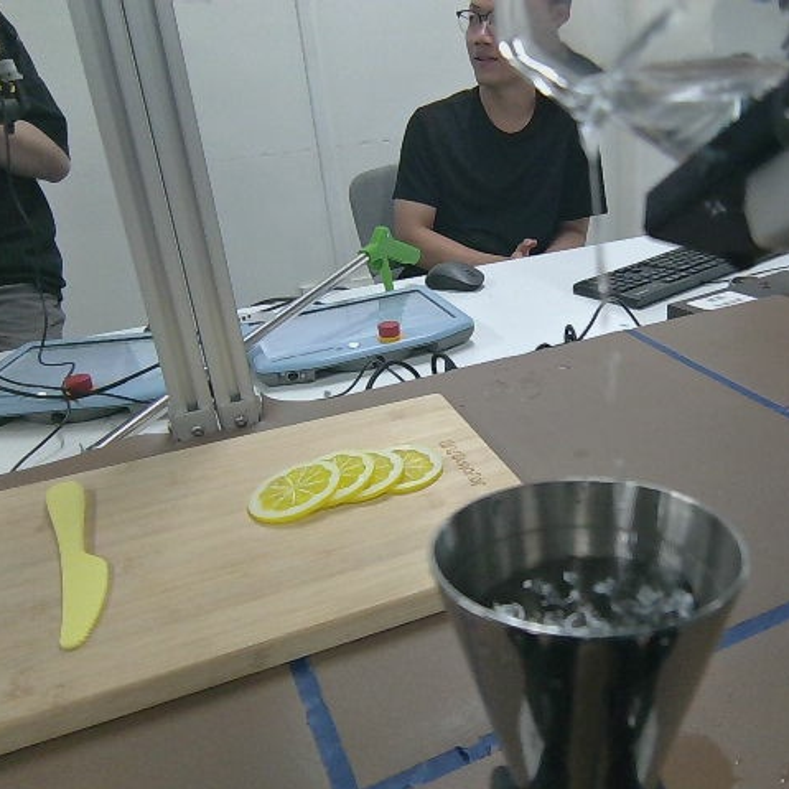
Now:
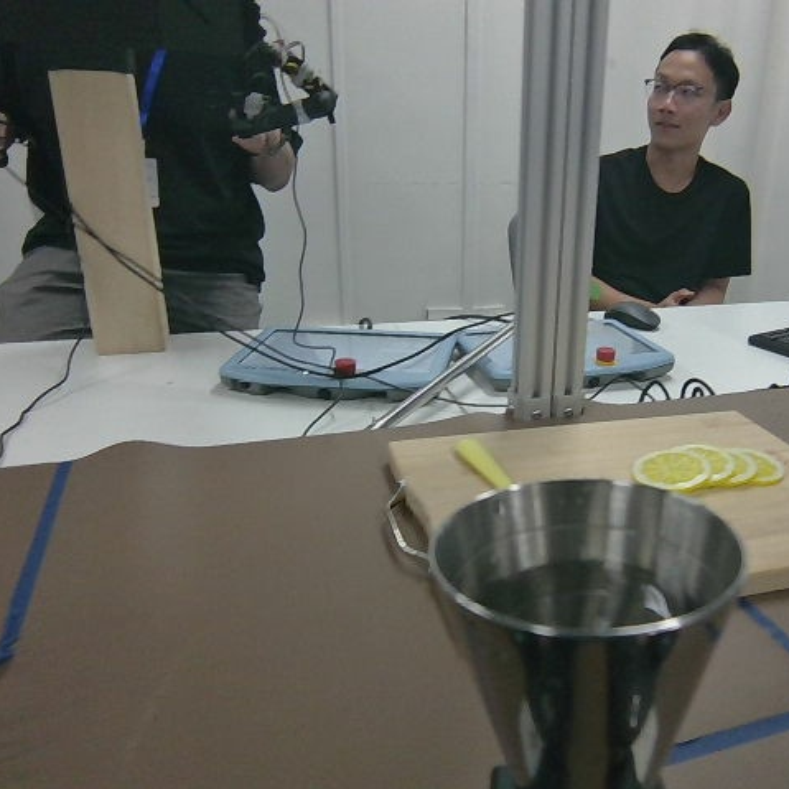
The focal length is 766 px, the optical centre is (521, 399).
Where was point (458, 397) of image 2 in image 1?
hidden
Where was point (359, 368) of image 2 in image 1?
[97, 383]
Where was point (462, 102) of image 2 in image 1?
[299, 61]
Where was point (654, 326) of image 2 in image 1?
[477, 286]
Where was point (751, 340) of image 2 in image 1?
[576, 288]
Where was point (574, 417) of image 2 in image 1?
[247, 426]
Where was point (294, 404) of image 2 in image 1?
[24, 434]
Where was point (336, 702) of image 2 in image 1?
out of view
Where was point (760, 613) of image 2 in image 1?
[316, 676]
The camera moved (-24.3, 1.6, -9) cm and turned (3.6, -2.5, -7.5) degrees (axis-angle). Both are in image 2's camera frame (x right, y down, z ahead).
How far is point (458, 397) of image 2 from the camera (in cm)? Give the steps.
Same point in image 1: hidden, so can't triangulate
Depth by eye ~ 103.9 cm
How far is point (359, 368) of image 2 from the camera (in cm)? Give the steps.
Same point in image 1: (97, 383)
Lens distortion: small
Without the rotation = (97, 383) rotated by (-3.6, 2.5, 7.5) degrees = (143, 379)
Parallax in x = 143 - 359 = -216 px
Pixels from centre = 143 - 521 = -378 px
Depth = (focal length * move right - pixels from centre * move ahead) / parallax = (766 * (-24.3) - (-378) * (-9)) / (-216) = (-18613.8 - 3402) / (-216) = -22015.8 / (-216) = 101.9 cm
